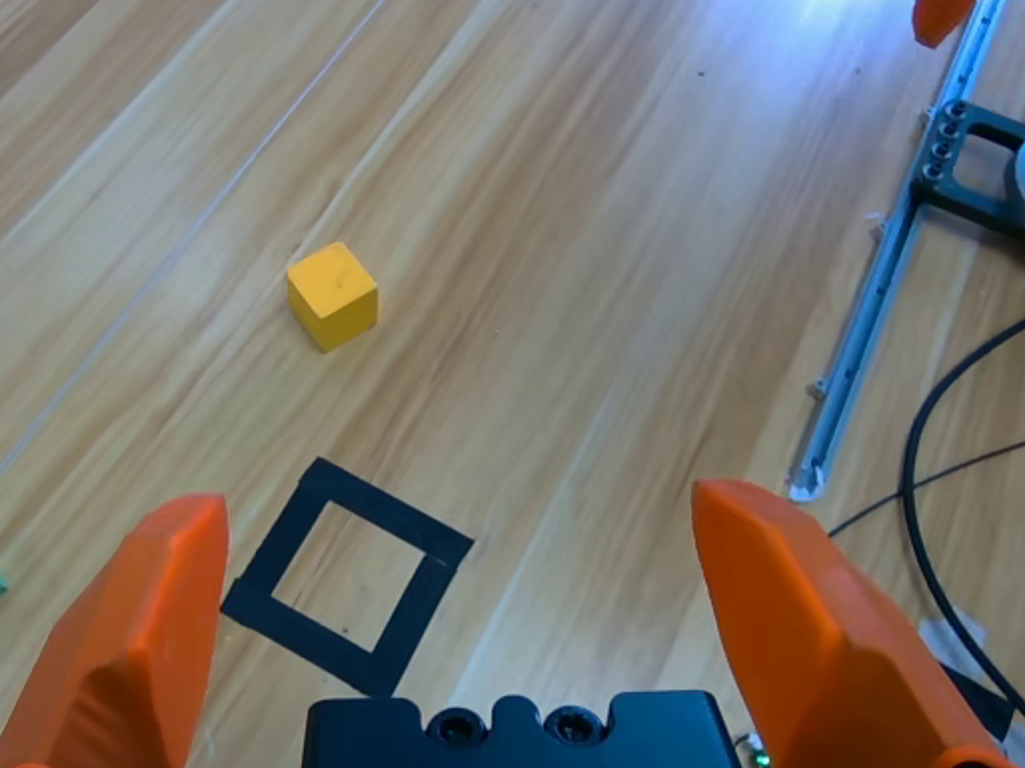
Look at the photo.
Looking at the gripper camera image, is the yellow cube at pixel column 332, row 295 narrower than 3 centimeters? Answer: no
Would the yellow cube at pixel column 332, row 295 have to shift to the right or to the left to be centred horizontally in the shot? Answer: right
